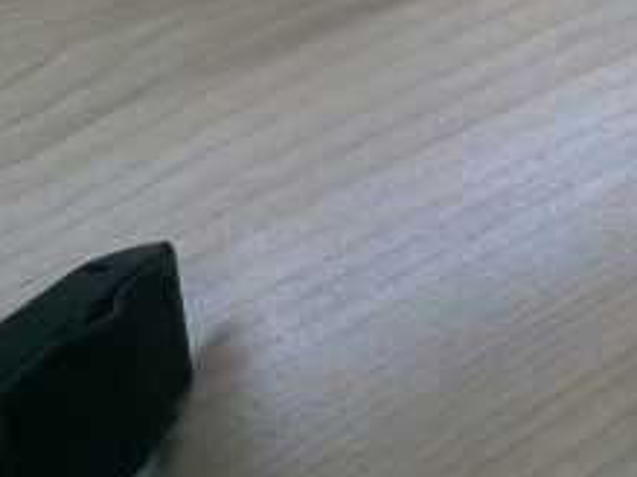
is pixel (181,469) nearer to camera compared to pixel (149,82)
yep
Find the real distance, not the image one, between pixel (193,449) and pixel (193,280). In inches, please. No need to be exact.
It's about 1 in.
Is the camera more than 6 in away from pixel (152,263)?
nope
